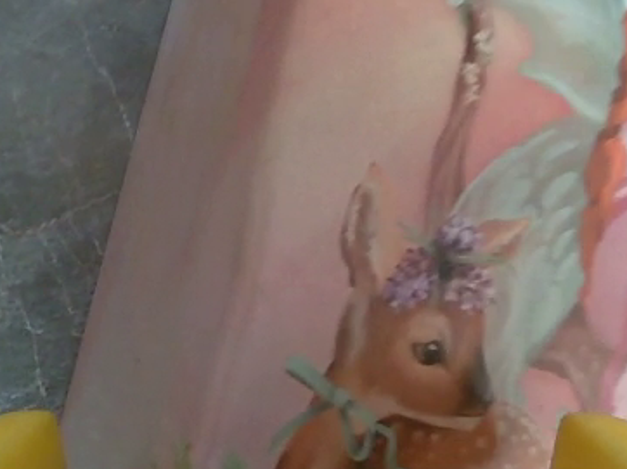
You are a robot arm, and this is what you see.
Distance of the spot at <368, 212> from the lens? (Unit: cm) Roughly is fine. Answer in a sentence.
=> The spot at <368, 212> lies at roughly 9 cm from the camera.
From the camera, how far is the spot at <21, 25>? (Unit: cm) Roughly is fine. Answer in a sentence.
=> The camera is separated from the spot at <21, 25> by 14 cm.
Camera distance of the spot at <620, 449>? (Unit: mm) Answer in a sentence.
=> From where the picture was taken, the spot at <620, 449> is about 80 mm away.
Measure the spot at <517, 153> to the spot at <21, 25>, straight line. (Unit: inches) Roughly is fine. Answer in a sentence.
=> Measured in 3D, the distance from the spot at <517, 153> to the spot at <21, 25> is 4 in.
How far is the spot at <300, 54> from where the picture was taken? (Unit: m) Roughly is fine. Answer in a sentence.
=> Measured from the camera, the spot at <300, 54> is 0.08 m away.
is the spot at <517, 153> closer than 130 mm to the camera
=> yes
